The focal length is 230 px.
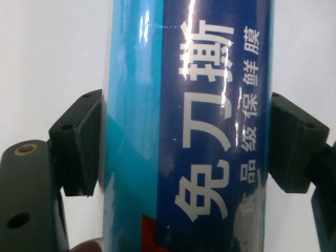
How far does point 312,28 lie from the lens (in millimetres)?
194

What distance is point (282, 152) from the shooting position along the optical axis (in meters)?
0.085

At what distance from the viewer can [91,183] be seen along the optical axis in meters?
0.085

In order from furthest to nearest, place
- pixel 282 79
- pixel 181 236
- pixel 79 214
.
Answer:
pixel 282 79
pixel 79 214
pixel 181 236

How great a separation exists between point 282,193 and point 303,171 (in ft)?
0.376

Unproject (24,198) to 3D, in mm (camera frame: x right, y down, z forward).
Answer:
(-35, 18, 55)

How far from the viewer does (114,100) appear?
0.074m

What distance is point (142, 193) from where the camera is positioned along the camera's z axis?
0.067 m

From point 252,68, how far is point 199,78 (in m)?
0.019

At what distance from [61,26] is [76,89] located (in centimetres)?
4.6

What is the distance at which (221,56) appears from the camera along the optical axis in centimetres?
6.6

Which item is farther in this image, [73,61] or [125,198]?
[73,61]

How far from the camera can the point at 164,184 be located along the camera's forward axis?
6.5cm

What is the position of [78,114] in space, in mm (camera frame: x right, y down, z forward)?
(-33, -4, 82)

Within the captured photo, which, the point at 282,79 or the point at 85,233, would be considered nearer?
the point at 85,233

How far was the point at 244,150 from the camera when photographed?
69mm

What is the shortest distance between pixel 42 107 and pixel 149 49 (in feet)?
0.392
